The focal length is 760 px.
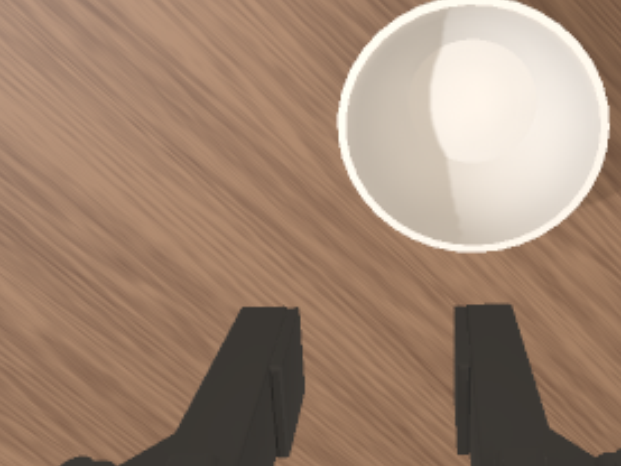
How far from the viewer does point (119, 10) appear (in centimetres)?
31.0

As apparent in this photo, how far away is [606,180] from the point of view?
11.87 inches

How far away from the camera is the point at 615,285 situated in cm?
32.3

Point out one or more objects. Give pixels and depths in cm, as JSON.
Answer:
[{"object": "bowl", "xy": [474, 124], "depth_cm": 29.8}]

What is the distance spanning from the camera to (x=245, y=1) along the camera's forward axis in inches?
11.73

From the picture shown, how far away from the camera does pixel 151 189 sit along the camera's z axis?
1.129ft

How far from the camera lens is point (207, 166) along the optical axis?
0.334m

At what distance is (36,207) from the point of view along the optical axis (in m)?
0.359

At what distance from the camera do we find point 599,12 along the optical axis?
0.891ft
